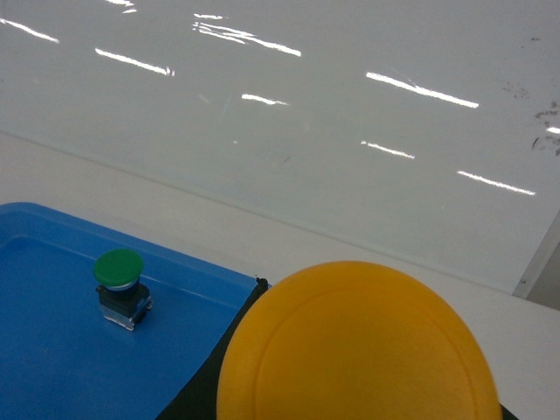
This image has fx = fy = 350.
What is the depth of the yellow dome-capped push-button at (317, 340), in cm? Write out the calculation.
Real size: about 4.9 cm
Edge pixels: (231, 340), (475, 340)
Size in the image = 475 - 231 = 244 px
Depth = focal length * real size / size in the image = 350 * 4.9 / 244 = 7.0 cm
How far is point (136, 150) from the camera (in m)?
0.503
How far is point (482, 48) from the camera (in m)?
0.400
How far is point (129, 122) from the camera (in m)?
0.492
